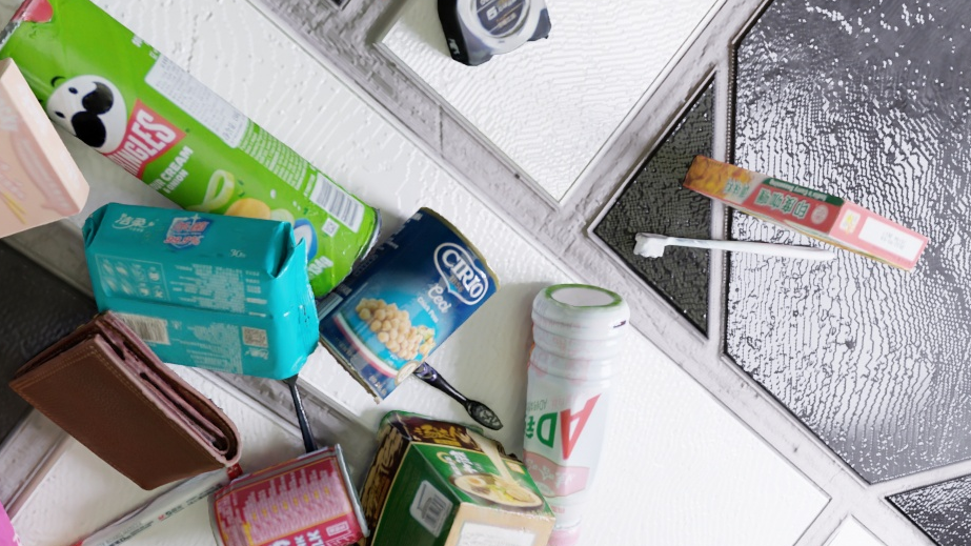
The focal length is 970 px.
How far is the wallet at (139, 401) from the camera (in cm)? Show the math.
Edges: (69, 333), (224, 470)
Actual size across the line of sight ≈ 12.7 cm
Size in the image = √((224 - 69)² + (470 - 333)²) = 207 px
Depth = focal length · actual size / size in the image = 970 · 12.7 / 207 = 59.5 cm
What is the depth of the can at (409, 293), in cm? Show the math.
Edges: (339, 362), (468, 239)
Actual size across the line of sight ≈ 11.6 cm
Size in the image = √((468 - 339)² + (362 - 239)²) = 178 px
Depth = focal length · actual size / size in the image = 970 · 11.6 / 178 = 63.2 cm
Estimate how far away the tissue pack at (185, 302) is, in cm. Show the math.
Edges: (89, 276), (315, 303)
Actual size across the line of sight ≈ 13.4 cm
Size in the image = √((315 - 89)² + (303 - 276)²) = 228 px
Depth = focal length · actual size / size in the image = 970 · 13.4 / 228 = 57.0 cm
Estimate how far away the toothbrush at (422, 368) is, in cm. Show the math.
Edges: (328, 303), (501, 429)
Actual size across the line of sight ≈ 15.1 cm
Size in the image = √((501 - 328)² + (429 - 303)²) = 214 px
Depth = focal length · actual size / size in the image = 970 · 15.1 / 214 = 68.4 cm
